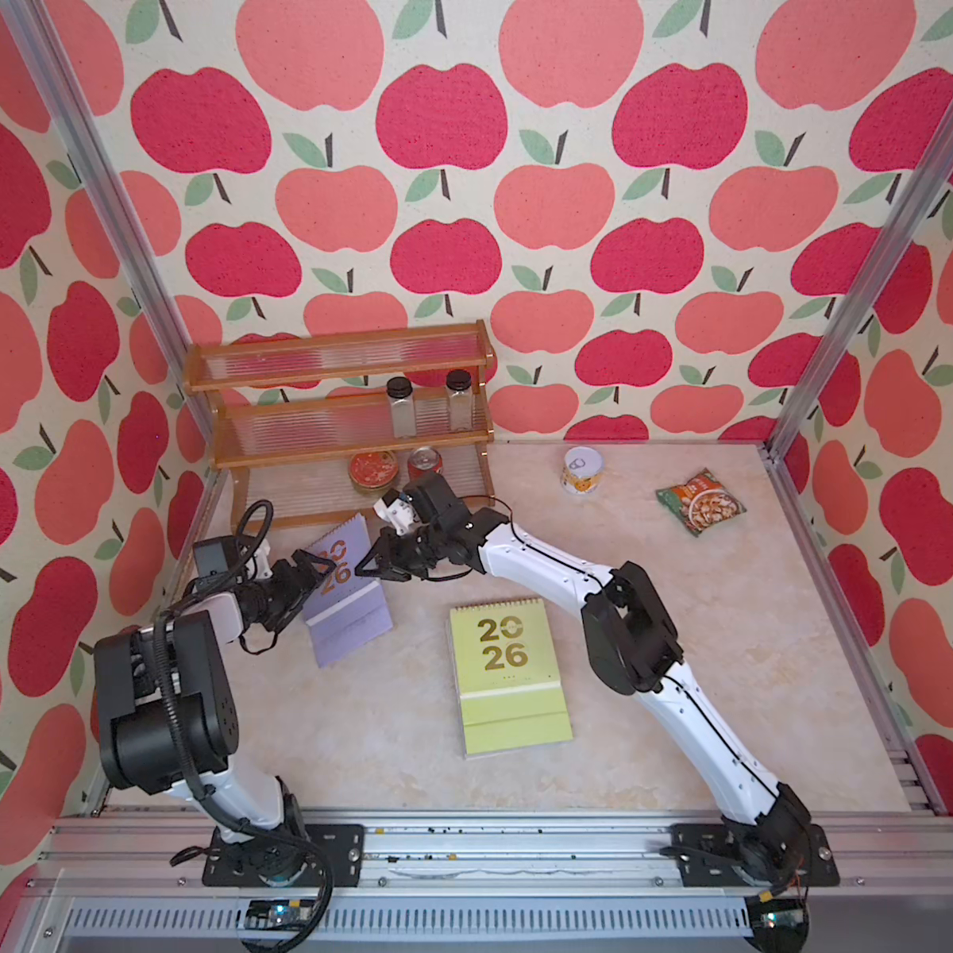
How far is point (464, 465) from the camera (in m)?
1.188
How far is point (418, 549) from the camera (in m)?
0.859
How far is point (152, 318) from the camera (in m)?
0.997
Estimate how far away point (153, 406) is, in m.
1.041
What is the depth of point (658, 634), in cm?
66.3
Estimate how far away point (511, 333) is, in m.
1.075
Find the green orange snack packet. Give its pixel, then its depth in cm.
(699, 503), 109.3 cm
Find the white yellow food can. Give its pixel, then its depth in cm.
(582, 464), 111.3 cm
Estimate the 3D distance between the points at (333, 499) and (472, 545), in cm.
45.3
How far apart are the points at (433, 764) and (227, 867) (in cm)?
28.7
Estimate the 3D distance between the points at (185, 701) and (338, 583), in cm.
47.4
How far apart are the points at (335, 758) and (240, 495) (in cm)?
54.3
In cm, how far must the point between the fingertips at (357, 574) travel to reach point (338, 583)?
4.0
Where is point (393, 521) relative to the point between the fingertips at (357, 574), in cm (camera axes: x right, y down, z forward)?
6.1, -8.7, -2.8
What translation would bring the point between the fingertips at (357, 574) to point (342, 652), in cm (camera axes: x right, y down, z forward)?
-2.1, 12.1, -1.6
